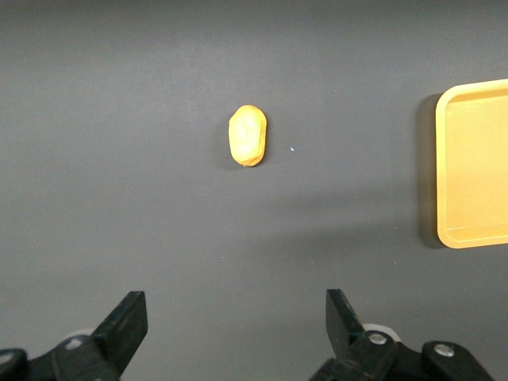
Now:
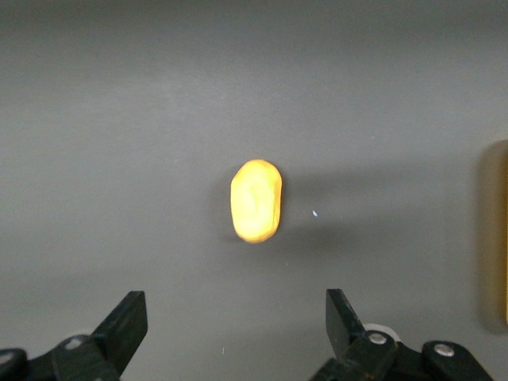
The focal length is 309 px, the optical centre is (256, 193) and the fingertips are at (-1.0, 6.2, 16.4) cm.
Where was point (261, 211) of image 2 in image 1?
[250, 140]
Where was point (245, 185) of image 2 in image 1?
[239, 121]
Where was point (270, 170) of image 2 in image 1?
[257, 112]
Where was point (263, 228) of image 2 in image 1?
[252, 153]
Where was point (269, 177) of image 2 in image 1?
[257, 117]
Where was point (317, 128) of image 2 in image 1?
[294, 83]
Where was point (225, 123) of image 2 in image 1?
[225, 79]
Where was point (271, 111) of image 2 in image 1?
[259, 70]
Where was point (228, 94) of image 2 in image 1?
[228, 58]
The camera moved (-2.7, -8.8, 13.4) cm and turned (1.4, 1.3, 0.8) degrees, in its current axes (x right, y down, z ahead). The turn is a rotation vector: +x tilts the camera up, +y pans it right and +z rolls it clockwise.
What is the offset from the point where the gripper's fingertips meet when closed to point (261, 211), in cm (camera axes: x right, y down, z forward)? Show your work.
Same point in image 1: (250, 140)
Lens distortion: small
With the camera's turn undone = (250, 140) rotated by (-1.4, -1.3, -0.8) degrees = (242, 148)
Disparity in y = 148 - 211 = -63 px
Pixels from centre = 148 - 193 = -45 px
Depth = (focal length · move down - pixels from centre · move ahead) / disparity = (309 · (-8.8) - (-45) · 13.4) / (-63) = (-2719.2 - (-603)) / (-63) = -2116.2 / (-63) = 33.6 cm
Right of the camera = (x - centre x) · depth / focal length = (261 - 256) · 33.6 / 309 = 0.5 cm
Down from the camera = (y - centre y) · depth / focal length = (211 - 193) · 33.6 / 309 = 2.0 cm
Offset = (right, down, depth) - fingertips = (0.5, 2.0, 33.6) - (-1.0, 6.2, 16.4) = (1.5, -4.2, 17.2) cm
Between the fingers? no
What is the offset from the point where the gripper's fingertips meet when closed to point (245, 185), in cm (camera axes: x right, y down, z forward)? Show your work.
Same point in image 1: (239, 121)
Lens distortion: small
With the camera's turn undone = (239, 121) rotated by (-1.4, -1.3, -0.8) degrees = (231, 129)
Disparity in y = 129 - 185 = -56 px
Pixels from centre = 129 - 193 = -64 px
Depth = (focal length · move down - pixels from centre · move ahead) / disparity = (309 · (-8.8) - (-64) · 13.4) / (-56) = (-2719.2 - (-857.6)) / (-56) = -1861.6 / (-56) = 33.2 cm
Right of the camera = (x - centre x) · depth / focal length = (245 - 256) · 33.2 / 309 = -1.2 cm
Down from the camera = (y - centre y) · depth / focal length = (185 - 193) · 33.2 / 309 = -0.9 cm
Offset = (right, down, depth) - fingertips = (-1.2, -0.9, 33.2) - (-1.0, 6.2, 16.4) = (-0.2, -7.1, 16.8) cm
Between the fingers? no
